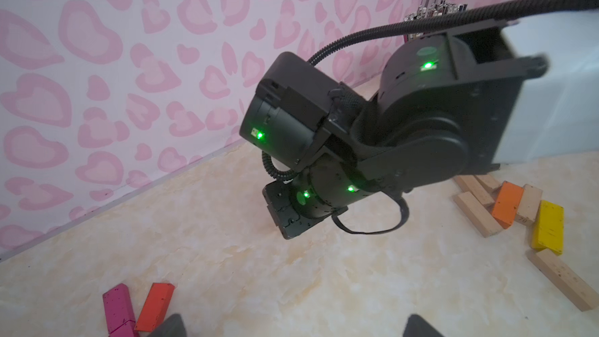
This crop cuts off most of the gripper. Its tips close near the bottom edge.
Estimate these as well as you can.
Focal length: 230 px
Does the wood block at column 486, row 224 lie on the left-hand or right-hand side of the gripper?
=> right
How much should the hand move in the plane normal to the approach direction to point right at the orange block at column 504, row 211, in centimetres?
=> right: 33.9 cm; down: 9.7 cm
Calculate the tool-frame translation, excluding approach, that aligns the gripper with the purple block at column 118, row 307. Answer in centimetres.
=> left: 25.4 cm; down: 19.1 cm
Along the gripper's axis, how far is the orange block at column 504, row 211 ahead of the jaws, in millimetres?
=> ~253 mm
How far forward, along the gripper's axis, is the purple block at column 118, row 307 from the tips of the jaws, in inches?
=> ~6.4 in
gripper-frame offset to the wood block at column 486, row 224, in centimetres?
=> right: 30.3 cm; down: 10.9 cm; forward: 23.7 cm
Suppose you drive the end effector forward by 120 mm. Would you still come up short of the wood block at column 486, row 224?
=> yep
